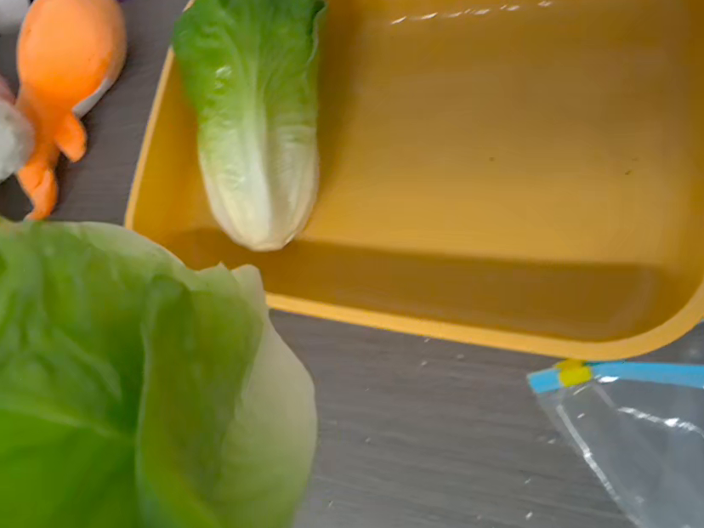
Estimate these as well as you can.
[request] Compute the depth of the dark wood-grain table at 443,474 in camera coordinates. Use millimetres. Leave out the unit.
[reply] 386
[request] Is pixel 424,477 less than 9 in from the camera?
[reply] no
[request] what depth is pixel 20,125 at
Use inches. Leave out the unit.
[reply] 18.2
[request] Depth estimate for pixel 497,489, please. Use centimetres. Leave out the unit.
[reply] 37.6
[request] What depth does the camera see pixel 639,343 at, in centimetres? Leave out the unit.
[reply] 31.5
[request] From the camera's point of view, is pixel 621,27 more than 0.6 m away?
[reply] no
